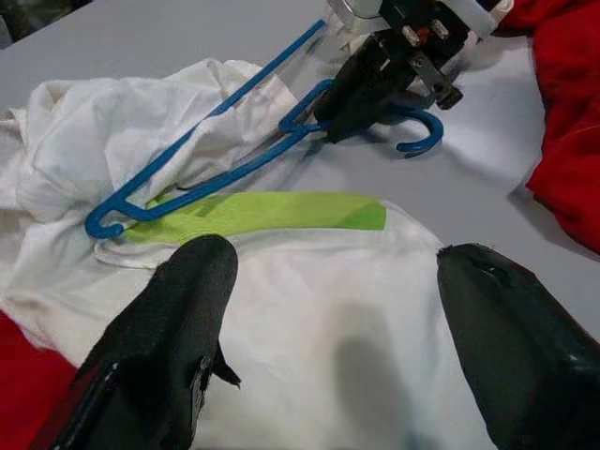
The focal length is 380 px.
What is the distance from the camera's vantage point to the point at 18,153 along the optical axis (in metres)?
0.218

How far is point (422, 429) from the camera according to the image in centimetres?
13.7

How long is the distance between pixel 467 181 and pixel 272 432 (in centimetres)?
18.4

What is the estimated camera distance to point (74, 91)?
246 millimetres

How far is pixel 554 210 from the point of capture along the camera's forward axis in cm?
20.7

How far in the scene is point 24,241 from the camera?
0.203 meters

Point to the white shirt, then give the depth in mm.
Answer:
[308, 308], 172 mm

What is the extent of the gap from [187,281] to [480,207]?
7.84 inches

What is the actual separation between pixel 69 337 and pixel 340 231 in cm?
14.0

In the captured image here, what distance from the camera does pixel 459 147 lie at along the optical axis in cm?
25.4

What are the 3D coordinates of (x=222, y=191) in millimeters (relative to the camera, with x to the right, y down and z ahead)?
(-55, -23, 262)

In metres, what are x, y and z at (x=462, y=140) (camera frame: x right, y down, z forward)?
(0.109, -0.058, 0.257)

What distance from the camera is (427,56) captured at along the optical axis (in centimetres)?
21.2

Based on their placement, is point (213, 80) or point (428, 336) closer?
point (428, 336)

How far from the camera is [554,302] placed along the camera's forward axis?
69 millimetres

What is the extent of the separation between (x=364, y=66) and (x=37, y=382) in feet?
0.786

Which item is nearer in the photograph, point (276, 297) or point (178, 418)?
point (178, 418)
